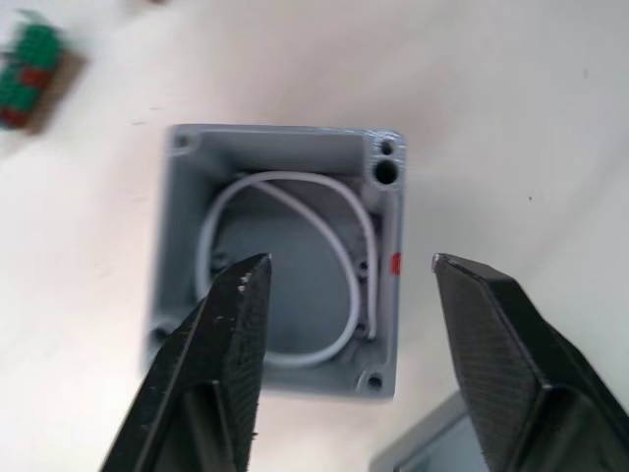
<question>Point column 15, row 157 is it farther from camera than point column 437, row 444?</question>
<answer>yes</answer>
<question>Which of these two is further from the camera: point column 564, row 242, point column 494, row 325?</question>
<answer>It would be point column 564, row 242.</answer>
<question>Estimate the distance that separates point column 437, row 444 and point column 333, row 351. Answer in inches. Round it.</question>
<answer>Roughly 2 inches in a straight line.</answer>
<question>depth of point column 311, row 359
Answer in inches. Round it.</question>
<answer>The camera is 5 inches from point column 311, row 359.</answer>
